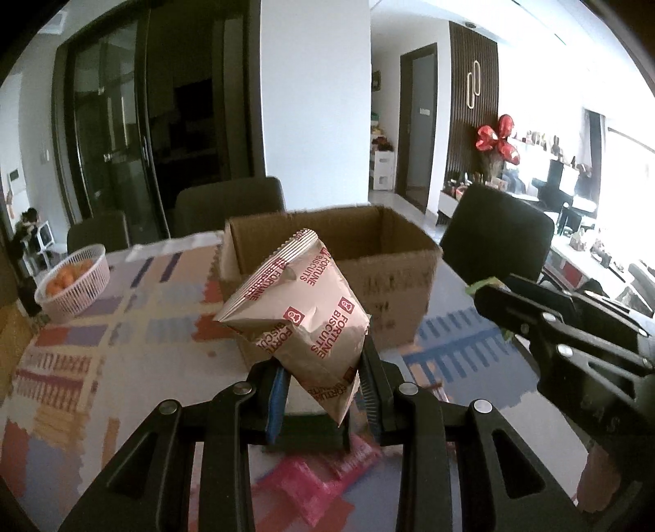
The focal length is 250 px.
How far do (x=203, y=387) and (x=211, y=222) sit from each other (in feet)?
1.967

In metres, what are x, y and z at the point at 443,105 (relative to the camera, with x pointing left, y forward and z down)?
(-1.209, 1.904, -1.759)

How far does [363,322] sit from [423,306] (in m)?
0.211

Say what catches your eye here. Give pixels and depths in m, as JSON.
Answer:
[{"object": "open brown cardboard box", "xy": [401, 262], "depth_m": 0.240}, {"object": "pink wrapper", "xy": [311, 487], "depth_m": 0.164}]

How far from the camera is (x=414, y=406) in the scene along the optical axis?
6.8 cm

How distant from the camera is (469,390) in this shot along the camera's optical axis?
263mm

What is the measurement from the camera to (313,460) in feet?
0.686

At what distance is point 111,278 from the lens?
0.483 m

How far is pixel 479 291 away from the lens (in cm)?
11.7

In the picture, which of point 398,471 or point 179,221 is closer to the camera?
point 398,471

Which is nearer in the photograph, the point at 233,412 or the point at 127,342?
the point at 233,412

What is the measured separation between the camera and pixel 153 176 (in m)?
1.226

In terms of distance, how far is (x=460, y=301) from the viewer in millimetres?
405

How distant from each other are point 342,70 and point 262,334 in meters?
1.473

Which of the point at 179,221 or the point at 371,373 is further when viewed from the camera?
the point at 179,221

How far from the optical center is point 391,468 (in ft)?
0.645

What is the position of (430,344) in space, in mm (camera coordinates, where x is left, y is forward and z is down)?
(-153, 332, 96)

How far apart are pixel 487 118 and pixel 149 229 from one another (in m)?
3.265
